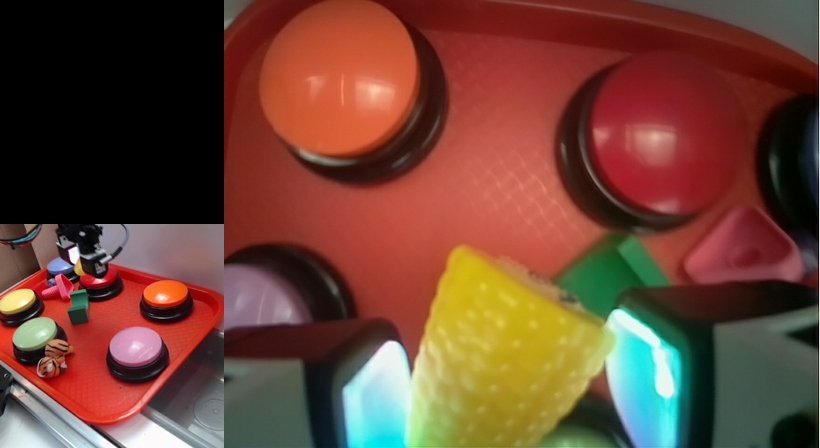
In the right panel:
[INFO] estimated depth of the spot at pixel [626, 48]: 155 mm
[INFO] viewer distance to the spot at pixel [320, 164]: 135 mm
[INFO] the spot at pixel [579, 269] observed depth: 144 mm
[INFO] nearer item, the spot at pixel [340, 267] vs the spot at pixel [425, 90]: the spot at pixel [425, 90]
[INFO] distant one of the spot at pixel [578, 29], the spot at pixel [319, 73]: the spot at pixel [578, 29]
